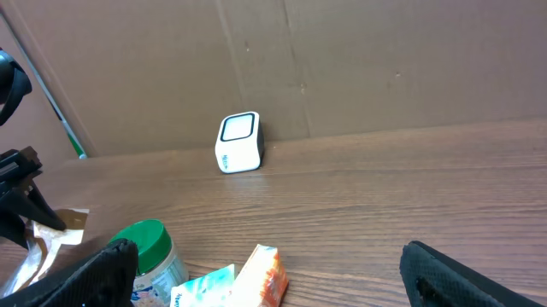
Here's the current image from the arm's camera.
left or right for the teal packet Left!
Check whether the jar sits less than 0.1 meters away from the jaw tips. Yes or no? No
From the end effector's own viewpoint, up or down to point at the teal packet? Move the hand down.
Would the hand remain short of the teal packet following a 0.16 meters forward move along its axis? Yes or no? No
